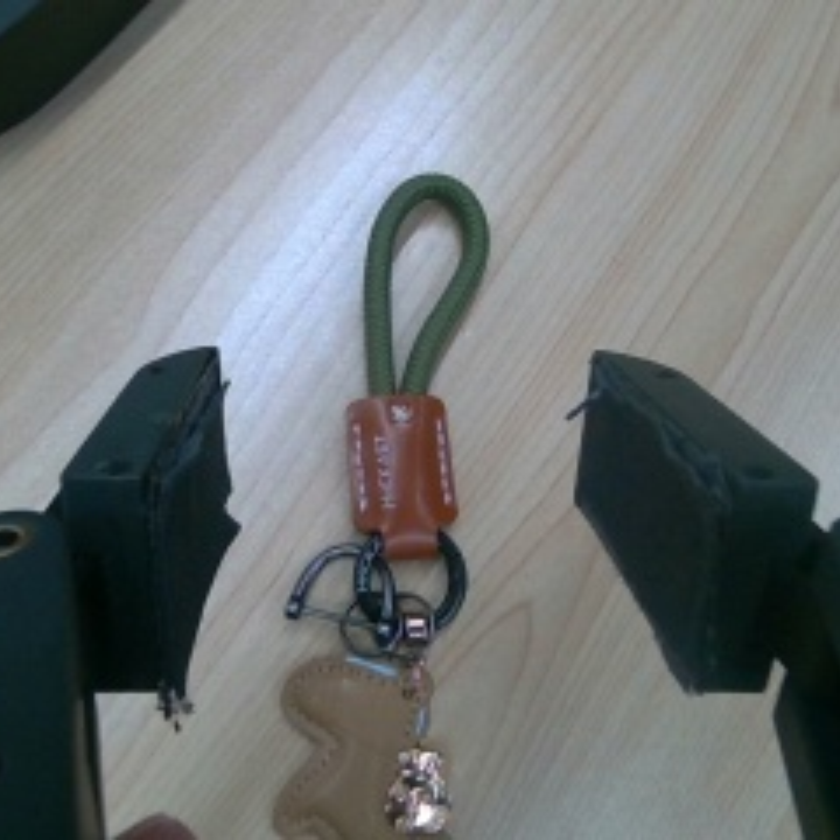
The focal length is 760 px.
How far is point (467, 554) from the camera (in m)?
0.19
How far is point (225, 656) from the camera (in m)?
0.18
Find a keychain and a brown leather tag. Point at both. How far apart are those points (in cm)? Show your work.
Keychain: at (369, 792), depth ≈ 17.3 cm
Brown leather tag: at (404, 509), depth ≈ 18.3 cm
Offset in the image plane ≈ 6.5 cm
Depth offset = 18.3 − 17.3 = 1.0 cm
Straight-line distance = √(offset in the image plane² + depth offset²) = √(6.5² + 1.0²) = 6.6 cm
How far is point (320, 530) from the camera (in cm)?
19.2
